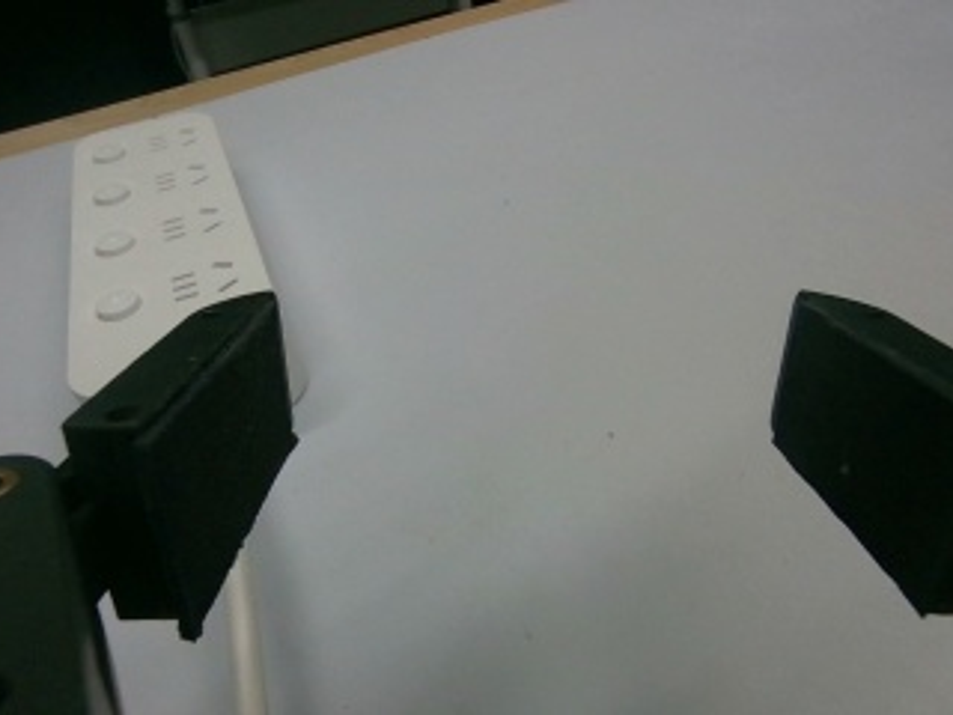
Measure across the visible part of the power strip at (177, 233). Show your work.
Physical span ≈ 6.6 cm
Opposite edges: (73, 271), (242, 211)
Span in the image = √((242 - 73)² + (271 - 211)²) = 179 px
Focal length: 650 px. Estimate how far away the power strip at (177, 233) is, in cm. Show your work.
Distance = focal length · physical span / span in the image = 650 · 6.6 / 179 = 24.0 cm
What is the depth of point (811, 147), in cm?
34.4
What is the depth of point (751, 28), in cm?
48.6
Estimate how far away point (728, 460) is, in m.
0.203
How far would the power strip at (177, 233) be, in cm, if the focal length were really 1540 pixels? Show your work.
Distance = focal length · physical span / span in the image = 1540 · 6.6 / 179 = 56.8 cm
